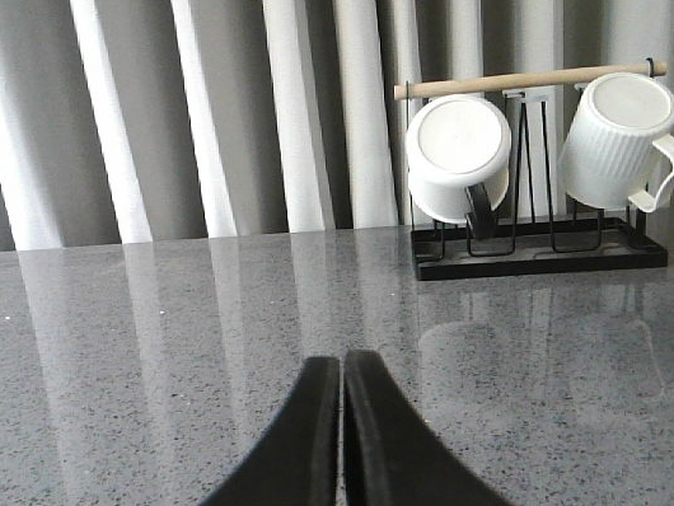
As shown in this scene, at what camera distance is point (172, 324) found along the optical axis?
0.54 metres

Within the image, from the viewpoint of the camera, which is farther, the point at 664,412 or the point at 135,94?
the point at 135,94

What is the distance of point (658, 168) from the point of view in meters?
0.54

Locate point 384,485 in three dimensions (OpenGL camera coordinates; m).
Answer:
(0.006, -0.027, -0.073)

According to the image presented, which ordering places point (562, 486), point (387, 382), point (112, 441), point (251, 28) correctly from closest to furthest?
point (387, 382) < point (562, 486) < point (112, 441) < point (251, 28)

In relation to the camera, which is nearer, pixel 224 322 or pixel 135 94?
pixel 224 322

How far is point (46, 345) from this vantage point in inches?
20.71

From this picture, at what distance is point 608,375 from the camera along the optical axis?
0.39 meters

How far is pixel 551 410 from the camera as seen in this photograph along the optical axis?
0.36m

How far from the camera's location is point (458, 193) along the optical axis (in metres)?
0.53

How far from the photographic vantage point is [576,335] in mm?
449

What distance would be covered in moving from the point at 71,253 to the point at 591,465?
673mm

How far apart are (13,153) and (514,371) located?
0.68m

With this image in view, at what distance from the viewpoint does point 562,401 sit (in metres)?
0.37

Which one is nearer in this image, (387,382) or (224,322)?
(387,382)

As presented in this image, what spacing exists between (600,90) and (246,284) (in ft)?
1.22

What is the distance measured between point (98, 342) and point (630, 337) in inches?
16.13

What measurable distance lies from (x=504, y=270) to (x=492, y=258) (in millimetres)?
26

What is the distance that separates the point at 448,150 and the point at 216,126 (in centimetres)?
34.7

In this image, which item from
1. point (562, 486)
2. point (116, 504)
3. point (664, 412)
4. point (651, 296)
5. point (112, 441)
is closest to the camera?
point (562, 486)

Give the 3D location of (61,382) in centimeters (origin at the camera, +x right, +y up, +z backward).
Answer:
(-19.7, -9.2, -45.9)

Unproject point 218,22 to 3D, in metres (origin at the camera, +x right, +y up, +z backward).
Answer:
(-0.140, 0.272, -0.735)

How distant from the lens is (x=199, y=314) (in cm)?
55.6
